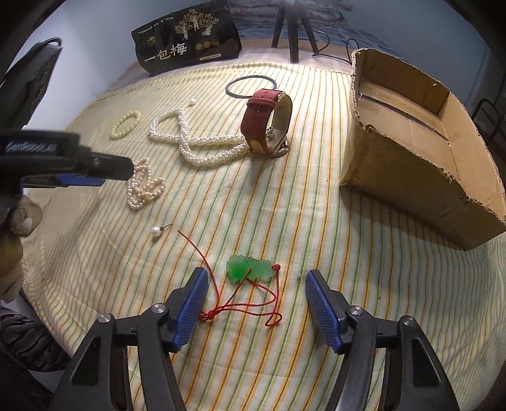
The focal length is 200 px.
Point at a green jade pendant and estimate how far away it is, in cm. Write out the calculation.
Position in the image: (239, 264)
Edges: (226, 268), (272, 266)
Size in pixels = √((272 − 226)² + (268 − 266)²) = 46 px
Actual size ≈ 2.9 cm
Distance from the camera = focal length × actual size / size in pixels = 200 × 2.9 / 46 = 12.6 cm
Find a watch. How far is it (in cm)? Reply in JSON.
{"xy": [264, 139], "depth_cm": 13.5}
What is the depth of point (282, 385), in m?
0.089
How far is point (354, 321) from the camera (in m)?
0.066
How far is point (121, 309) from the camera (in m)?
0.118
